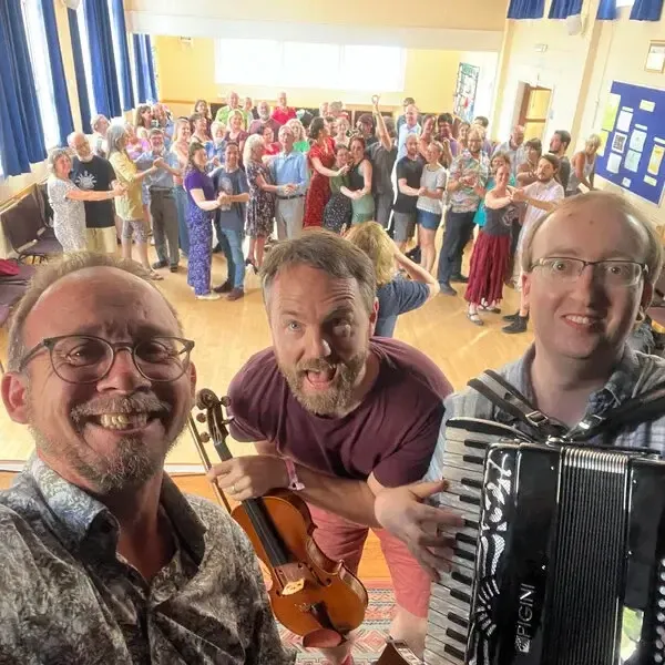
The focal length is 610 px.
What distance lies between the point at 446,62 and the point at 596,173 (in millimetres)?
8544

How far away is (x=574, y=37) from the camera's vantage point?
8.03 m

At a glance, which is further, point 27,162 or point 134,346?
point 27,162

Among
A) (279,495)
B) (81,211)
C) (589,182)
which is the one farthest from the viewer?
(589,182)

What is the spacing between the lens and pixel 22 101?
248 inches

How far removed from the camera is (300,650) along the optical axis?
97.9 inches

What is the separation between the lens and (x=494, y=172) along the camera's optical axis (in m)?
5.58

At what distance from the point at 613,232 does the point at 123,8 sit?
11.0 metres

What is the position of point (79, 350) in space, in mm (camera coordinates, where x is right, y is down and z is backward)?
(-434, 31, -1047)

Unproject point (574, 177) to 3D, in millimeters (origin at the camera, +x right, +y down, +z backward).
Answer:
(2638, -1684, -6660)

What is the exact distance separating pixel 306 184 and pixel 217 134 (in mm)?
1857

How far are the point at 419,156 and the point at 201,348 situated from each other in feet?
9.70

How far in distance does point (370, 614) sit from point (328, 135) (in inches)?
210

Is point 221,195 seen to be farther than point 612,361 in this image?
Yes

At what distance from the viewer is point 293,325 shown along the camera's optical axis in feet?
5.54

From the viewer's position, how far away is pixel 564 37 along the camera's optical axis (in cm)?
838

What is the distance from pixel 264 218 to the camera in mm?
6102

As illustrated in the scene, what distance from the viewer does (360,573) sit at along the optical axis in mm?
2832

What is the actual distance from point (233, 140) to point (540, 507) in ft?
22.3

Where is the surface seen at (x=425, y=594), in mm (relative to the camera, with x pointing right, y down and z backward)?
(297, 842, -1963)

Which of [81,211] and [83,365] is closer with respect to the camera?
[83,365]

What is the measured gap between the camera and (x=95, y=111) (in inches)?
370

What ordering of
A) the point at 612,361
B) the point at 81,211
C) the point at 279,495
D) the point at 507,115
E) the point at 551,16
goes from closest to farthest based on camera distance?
1. the point at 612,361
2. the point at 279,495
3. the point at 81,211
4. the point at 551,16
5. the point at 507,115
